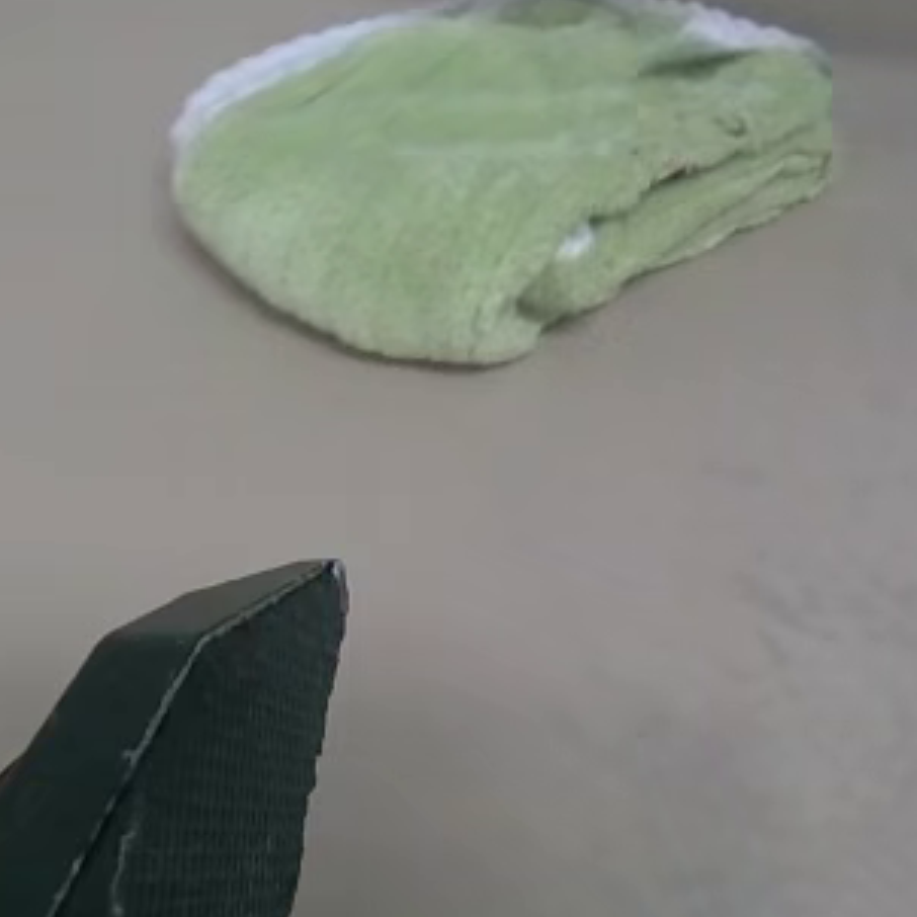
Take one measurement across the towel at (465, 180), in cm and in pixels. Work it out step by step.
Actual size ≈ 18.8 cm
Opposite edges: (214, 256), (828, 72)
Size in the image = sqrt((828 - 214)^2 + (256 - 72)^2) = 641 px
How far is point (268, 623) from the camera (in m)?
0.09
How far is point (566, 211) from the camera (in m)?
0.31
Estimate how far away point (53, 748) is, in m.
0.07
